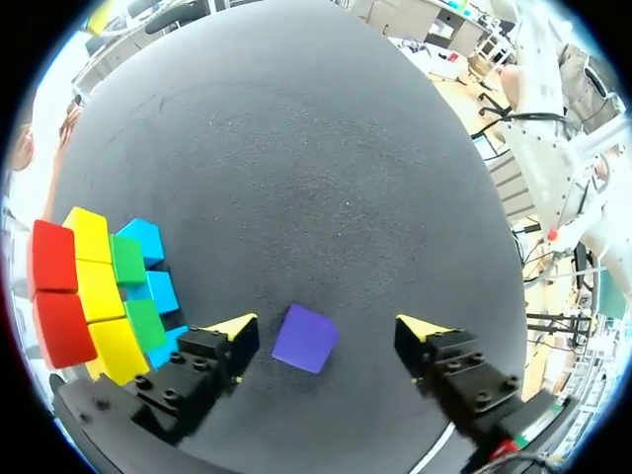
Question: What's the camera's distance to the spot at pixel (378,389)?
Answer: 5.2 in

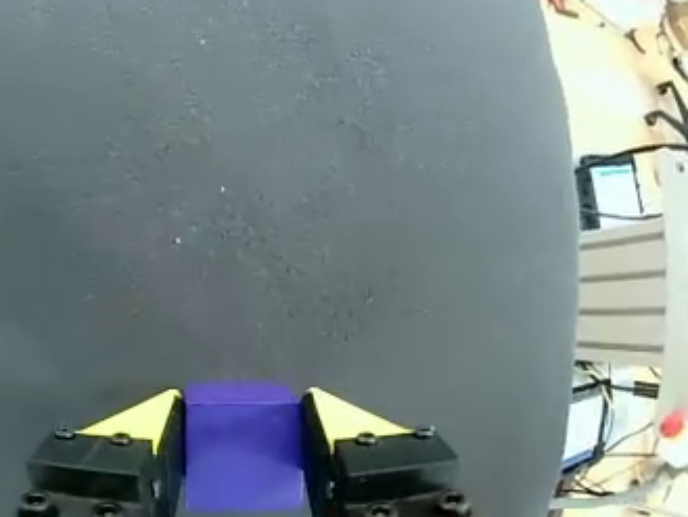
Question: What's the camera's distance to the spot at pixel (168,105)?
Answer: 5.7 in

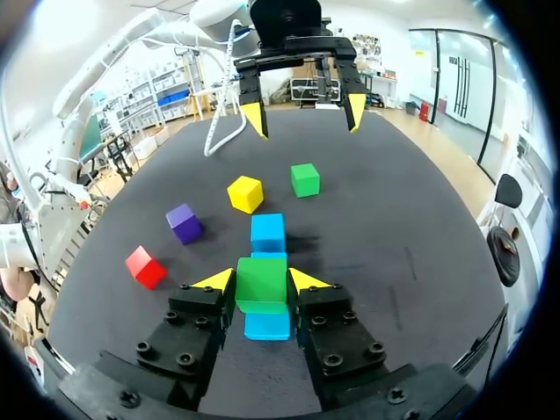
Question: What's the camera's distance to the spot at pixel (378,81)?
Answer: 123.3 in

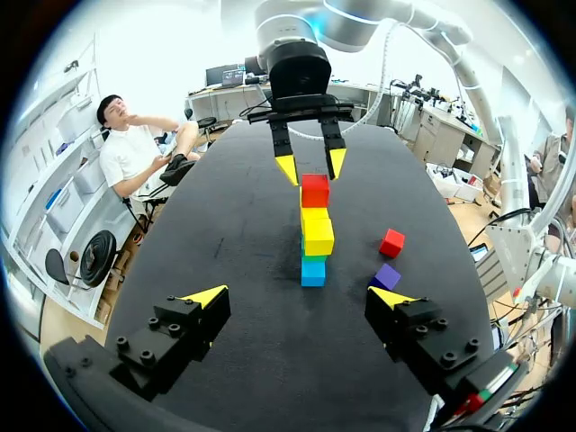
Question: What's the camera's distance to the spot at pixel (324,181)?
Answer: 8.5 in

